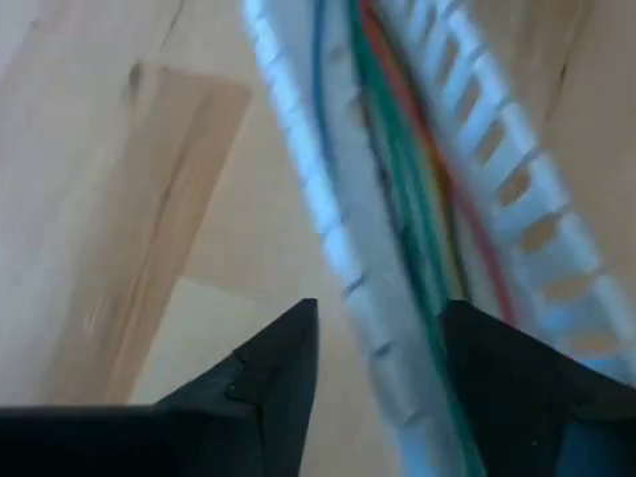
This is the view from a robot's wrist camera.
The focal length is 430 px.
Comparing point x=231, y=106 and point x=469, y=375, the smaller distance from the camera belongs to point x=469, y=375.
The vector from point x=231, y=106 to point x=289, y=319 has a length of 4 inches.
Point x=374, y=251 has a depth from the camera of 5 inches.
